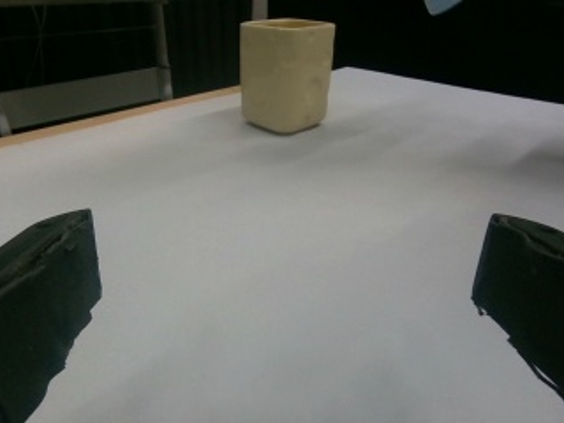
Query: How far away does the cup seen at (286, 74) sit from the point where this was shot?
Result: 39.9 centimeters.
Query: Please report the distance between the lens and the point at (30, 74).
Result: 157.8 centimeters.
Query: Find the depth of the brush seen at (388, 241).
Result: Not in the image.
